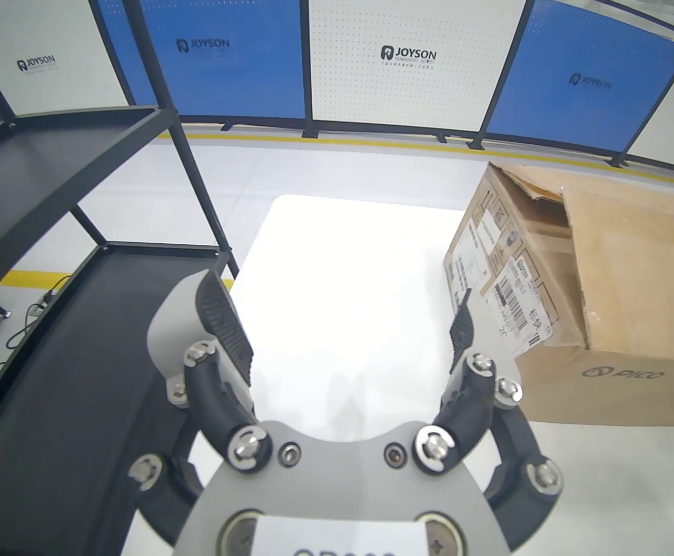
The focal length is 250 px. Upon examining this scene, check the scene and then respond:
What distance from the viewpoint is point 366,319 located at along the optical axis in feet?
1.106

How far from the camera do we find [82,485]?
0.348m

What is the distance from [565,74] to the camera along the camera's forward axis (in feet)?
5.629

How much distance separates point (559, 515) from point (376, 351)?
0.234 meters

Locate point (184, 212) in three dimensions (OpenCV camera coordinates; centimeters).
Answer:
(-91.8, -37.4, 141.4)

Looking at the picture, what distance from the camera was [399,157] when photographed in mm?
1955

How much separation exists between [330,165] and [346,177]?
0.668ft

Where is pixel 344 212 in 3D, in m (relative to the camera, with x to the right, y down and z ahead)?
(0.002, -0.124, 0.481)

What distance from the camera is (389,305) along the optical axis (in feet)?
1.160

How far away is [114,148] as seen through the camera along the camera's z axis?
308 mm

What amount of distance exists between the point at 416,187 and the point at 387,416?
5.519ft

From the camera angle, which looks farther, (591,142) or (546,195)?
(591,142)

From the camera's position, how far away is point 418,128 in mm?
2101

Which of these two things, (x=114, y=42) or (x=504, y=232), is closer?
(x=504, y=232)

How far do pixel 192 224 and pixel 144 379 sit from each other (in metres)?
1.107

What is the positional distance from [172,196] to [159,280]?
1184 mm

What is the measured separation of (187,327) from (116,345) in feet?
2.034

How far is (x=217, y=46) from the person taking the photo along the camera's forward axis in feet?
5.508

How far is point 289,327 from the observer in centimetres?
32.3

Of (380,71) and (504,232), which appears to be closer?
(504,232)

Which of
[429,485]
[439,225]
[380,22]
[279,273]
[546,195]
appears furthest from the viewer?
[380,22]

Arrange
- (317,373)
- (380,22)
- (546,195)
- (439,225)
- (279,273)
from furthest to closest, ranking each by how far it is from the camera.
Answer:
1. (380,22)
2. (439,225)
3. (279,273)
4. (317,373)
5. (546,195)

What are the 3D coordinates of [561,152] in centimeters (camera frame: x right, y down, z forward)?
(198.9, -115.1, 217.1)
